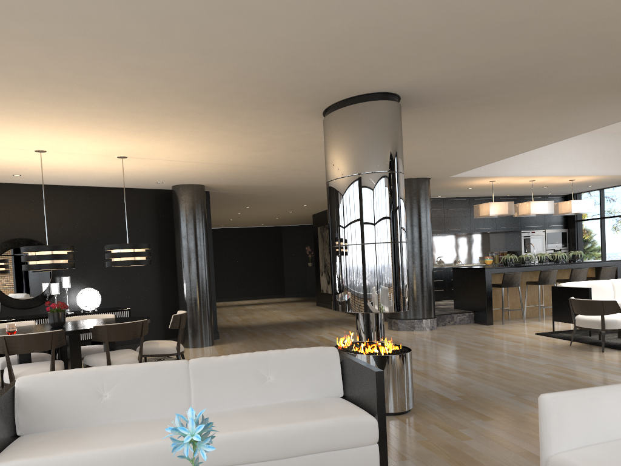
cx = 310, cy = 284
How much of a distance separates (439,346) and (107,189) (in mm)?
5827

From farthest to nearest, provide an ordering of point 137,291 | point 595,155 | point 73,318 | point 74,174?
point 595,155 > point 137,291 > point 74,174 > point 73,318

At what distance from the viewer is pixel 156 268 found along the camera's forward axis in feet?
30.3

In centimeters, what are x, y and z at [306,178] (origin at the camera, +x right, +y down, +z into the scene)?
(-7, -176, 894)

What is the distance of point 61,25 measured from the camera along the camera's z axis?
296 centimetres

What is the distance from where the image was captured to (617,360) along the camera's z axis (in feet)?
20.9

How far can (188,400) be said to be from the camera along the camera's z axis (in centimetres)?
322

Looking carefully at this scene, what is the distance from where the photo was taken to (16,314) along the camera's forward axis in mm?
7942

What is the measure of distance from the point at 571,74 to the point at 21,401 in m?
4.53

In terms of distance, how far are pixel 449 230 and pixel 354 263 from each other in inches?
356

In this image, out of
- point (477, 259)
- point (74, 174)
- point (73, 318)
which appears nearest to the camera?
point (73, 318)

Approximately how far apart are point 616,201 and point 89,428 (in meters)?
13.0

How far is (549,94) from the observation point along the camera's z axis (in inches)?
189

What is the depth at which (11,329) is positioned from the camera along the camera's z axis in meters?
5.44

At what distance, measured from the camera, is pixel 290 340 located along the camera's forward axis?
366 inches

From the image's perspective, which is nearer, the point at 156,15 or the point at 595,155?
the point at 156,15

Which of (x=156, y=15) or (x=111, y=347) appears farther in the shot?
(x=111, y=347)

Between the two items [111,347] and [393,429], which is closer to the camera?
[393,429]

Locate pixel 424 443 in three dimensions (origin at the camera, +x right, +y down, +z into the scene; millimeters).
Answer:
(829, 1157, 3884)

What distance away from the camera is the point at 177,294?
9.47 meters

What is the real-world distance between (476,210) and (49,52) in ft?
28.8

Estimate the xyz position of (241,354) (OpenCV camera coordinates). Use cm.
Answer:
(-44, 44, 338)

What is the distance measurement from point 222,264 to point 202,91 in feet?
52.0
